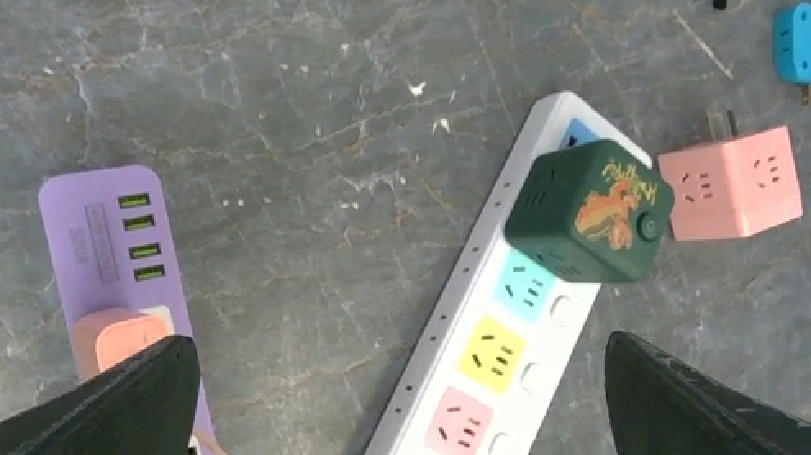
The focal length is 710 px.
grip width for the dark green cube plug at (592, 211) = 7.4 cm
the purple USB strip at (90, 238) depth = 29.1 cm
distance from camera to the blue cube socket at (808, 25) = 51.8 cm
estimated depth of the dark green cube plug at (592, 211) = 33.4 cm
